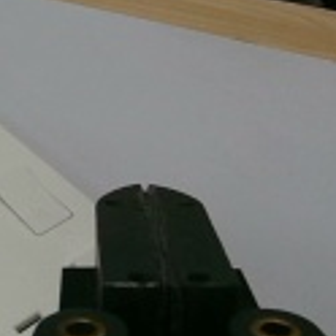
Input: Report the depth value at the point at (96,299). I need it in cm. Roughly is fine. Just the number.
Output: 9
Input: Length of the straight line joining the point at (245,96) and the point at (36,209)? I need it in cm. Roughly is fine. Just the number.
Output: 13
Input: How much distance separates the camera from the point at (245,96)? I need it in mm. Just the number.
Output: 277
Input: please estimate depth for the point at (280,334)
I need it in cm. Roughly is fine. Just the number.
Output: 7
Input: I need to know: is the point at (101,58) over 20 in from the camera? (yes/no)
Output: no
